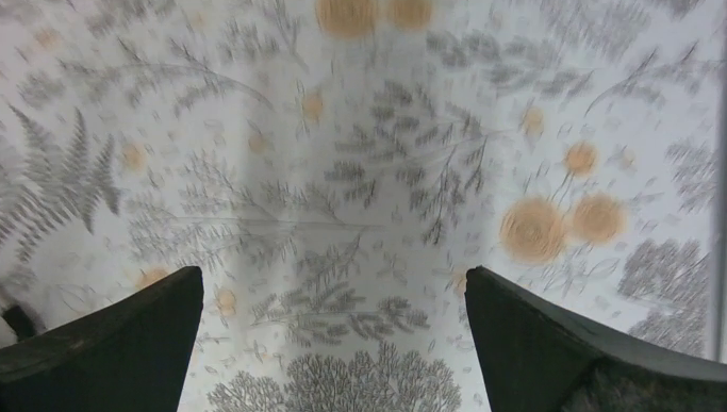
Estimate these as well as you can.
[request] Give me the range from the camera to point (138, 386). Answer in inches.
[reply] 3.8 in.
[request] what's the real distance point (36, 54) to point (39, 5)
Answer in inches.
[reply] 1.3 in.
[request] Tell me how far into the scene point (422, 183) sits, measured from the camera. Answer in inches.
[reply] 11.3 in.
